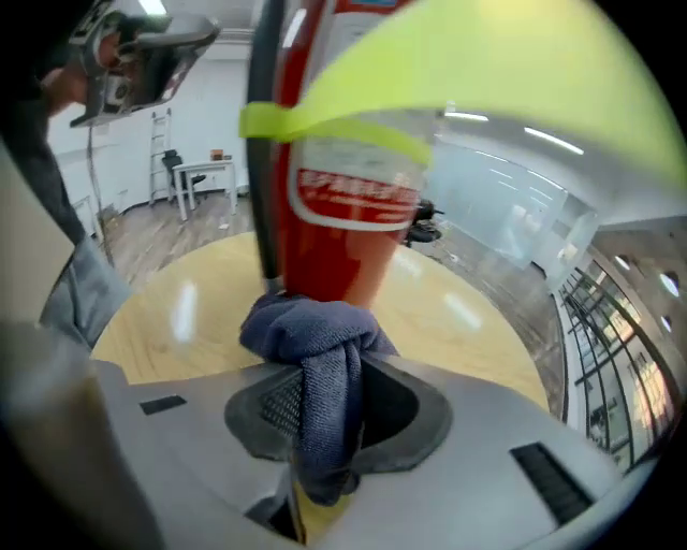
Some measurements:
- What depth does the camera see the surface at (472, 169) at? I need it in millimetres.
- It's about 3438 mm away.
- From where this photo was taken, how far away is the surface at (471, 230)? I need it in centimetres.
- Around 389 cm.
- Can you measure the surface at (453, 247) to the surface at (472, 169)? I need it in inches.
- The distance is about 122 in.
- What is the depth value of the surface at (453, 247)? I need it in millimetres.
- Somewhere near 2727 mm.
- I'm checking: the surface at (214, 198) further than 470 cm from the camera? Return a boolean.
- False
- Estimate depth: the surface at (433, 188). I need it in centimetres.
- It's about 460 cm away.
